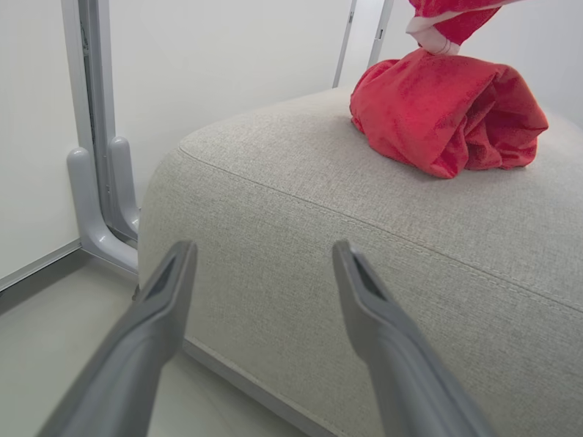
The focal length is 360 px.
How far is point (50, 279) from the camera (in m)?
0.641
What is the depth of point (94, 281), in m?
0.650
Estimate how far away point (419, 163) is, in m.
0.313
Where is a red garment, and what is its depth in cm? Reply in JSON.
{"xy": [447, 116], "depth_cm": 29.0}
